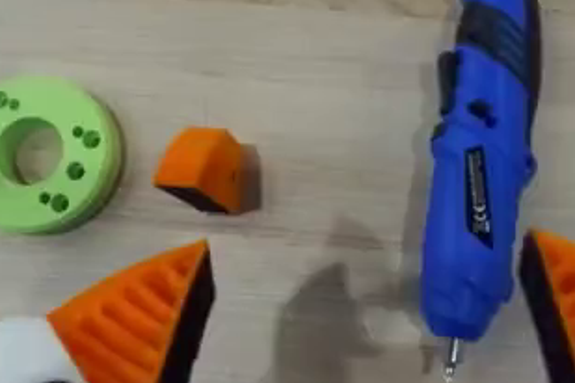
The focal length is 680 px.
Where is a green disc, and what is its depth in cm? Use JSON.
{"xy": [32, 103], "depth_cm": 37.7}
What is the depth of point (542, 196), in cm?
38.3
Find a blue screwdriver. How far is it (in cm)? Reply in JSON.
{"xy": [490, 69], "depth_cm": 35.5}
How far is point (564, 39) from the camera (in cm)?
39.6
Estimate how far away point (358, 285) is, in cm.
37.8
